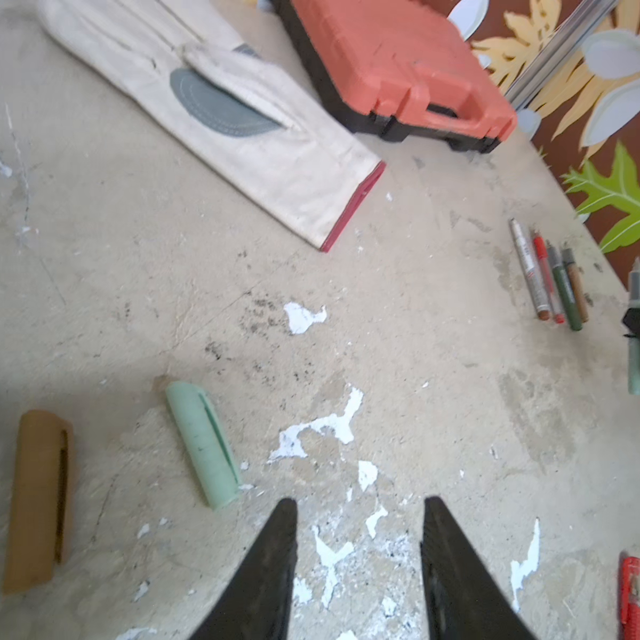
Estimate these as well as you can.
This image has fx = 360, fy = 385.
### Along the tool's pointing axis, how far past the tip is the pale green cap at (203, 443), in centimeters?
About 5.8 centimeters

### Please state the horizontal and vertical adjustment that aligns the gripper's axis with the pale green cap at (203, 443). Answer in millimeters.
Left: 71 millimeters, then down: 33 millimeters

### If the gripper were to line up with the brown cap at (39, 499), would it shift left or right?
Left

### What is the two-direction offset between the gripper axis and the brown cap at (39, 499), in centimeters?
Left: 11.7 centimeters, then down: 2.6 centimeters

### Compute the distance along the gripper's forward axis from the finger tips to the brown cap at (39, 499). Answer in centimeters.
About 2.6 centimeters

